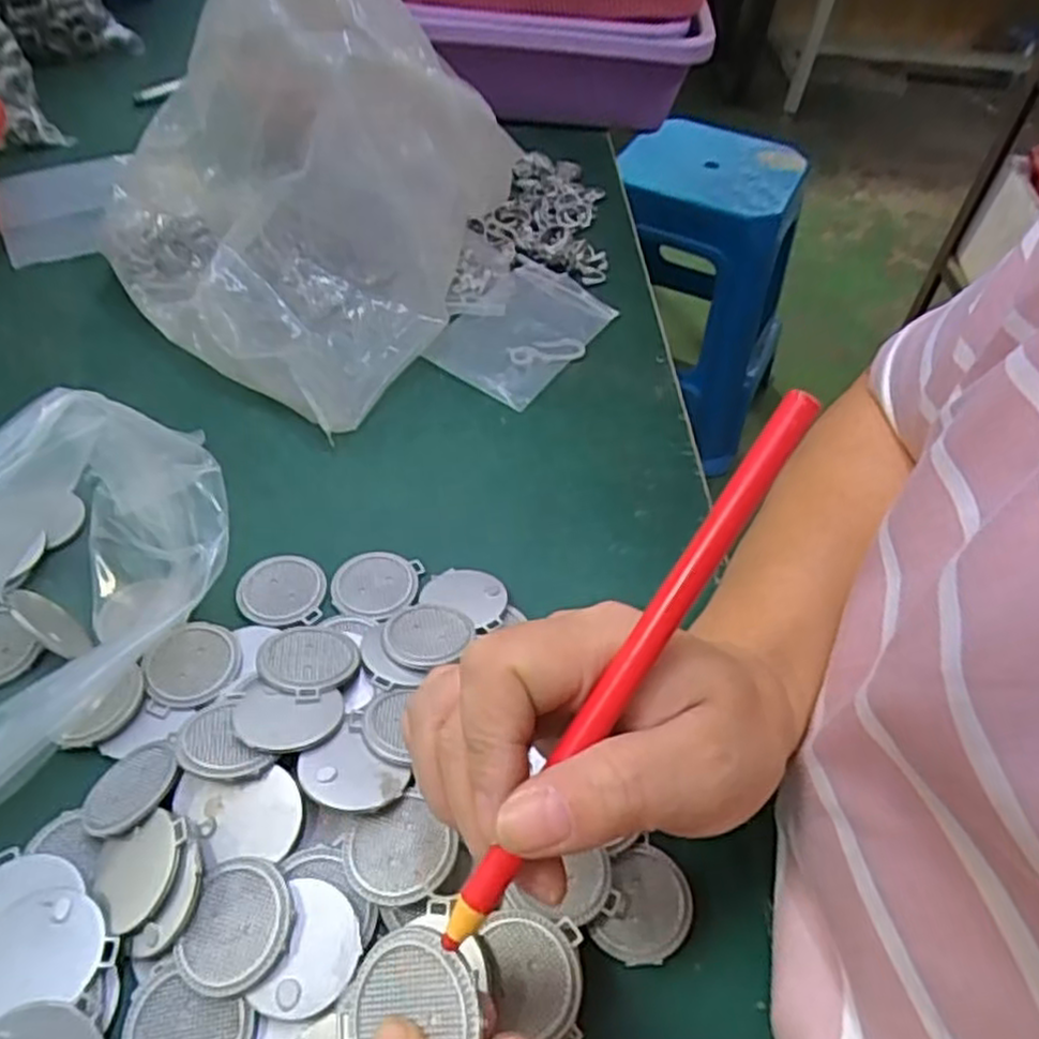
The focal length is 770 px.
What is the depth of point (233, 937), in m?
0.256
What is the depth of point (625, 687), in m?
0.189
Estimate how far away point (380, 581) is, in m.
0.373
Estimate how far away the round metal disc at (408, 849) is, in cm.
27.2
